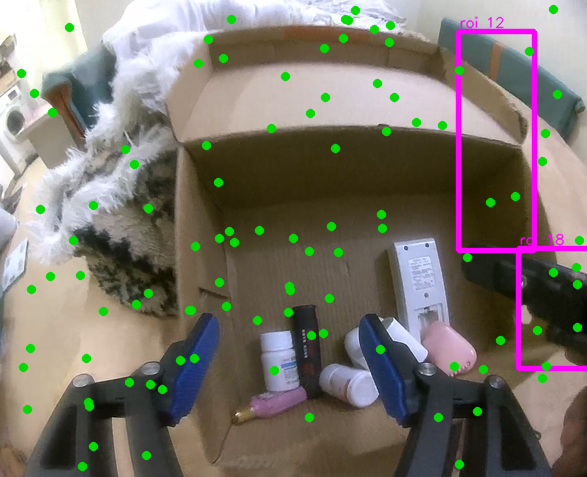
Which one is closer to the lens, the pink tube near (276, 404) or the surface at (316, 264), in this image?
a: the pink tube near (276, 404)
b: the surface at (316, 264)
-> a: the pink tube near (276, 404)
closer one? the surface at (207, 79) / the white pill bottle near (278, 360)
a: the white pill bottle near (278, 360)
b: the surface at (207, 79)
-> a: the white pill bottle near (278, 360)
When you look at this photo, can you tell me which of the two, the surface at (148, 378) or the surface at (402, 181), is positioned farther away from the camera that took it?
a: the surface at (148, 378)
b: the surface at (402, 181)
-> b: the surface at (402, 181)
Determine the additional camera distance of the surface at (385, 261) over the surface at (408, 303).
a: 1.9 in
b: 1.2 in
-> b: 1.2 in
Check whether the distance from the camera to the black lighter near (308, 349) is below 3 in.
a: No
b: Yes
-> a: No
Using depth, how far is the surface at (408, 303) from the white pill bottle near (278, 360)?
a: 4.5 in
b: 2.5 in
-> a: 4.5 in
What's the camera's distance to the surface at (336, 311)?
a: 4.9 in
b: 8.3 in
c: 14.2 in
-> b: 8.3 in
